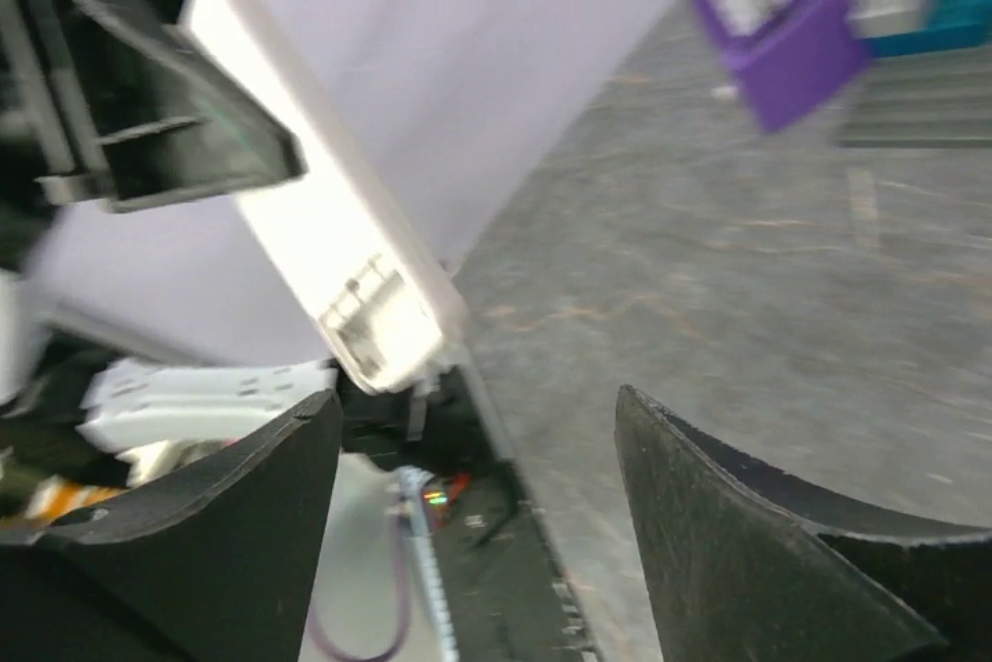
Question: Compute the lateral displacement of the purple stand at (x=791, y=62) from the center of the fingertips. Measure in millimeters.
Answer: Right by 219 millimetres

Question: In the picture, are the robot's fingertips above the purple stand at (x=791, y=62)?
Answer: No

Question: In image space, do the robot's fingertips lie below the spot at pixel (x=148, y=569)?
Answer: No

